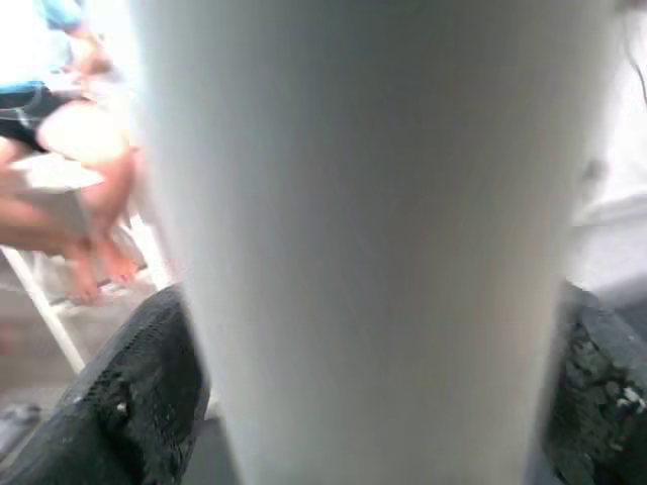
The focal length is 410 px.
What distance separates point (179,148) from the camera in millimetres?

about 47 mm

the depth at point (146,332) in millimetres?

about 65 mm

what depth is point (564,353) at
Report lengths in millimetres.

about 63 mm

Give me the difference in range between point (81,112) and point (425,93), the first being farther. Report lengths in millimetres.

about 847 mm

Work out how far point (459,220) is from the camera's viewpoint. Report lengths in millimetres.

about 45 mm

